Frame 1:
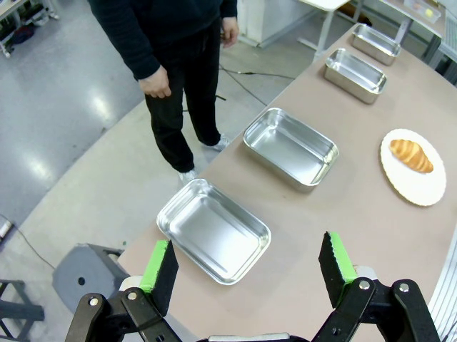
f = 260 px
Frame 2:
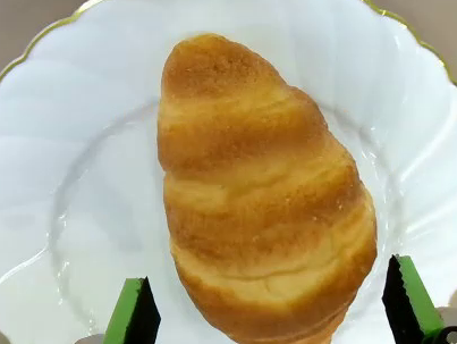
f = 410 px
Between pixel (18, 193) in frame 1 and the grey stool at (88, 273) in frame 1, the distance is 125 cm.
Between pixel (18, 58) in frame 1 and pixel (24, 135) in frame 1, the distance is 168 cm.
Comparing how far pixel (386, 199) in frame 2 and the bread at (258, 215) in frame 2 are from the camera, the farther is pixel (386, 199) in frame 2.
